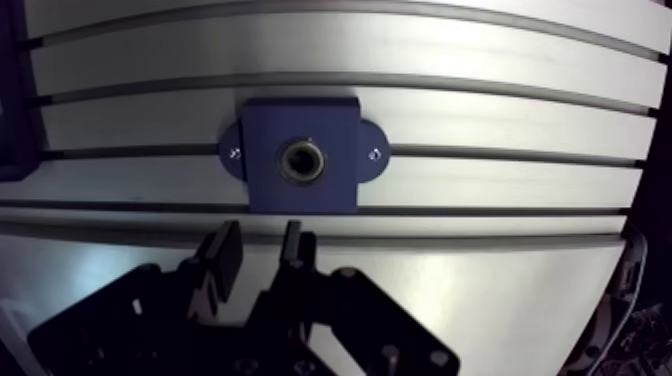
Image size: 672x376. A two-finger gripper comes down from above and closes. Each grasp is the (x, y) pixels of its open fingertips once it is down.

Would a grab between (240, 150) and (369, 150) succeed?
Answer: Yes

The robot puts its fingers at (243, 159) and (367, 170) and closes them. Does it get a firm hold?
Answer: Yes

